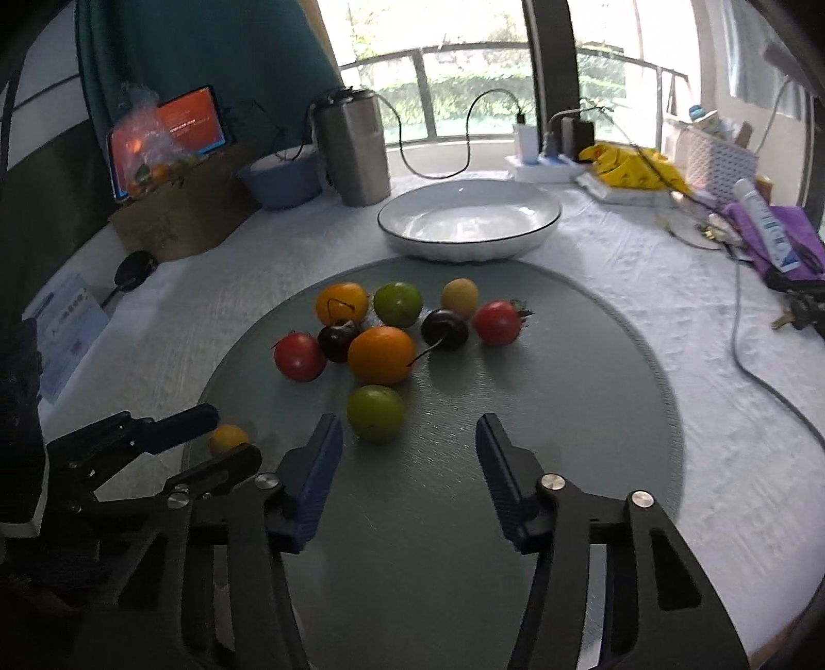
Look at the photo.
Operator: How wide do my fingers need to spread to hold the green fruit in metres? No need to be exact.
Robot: 0.03
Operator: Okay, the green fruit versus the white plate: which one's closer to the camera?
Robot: green fruit
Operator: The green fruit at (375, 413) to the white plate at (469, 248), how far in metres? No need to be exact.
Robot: 0.14
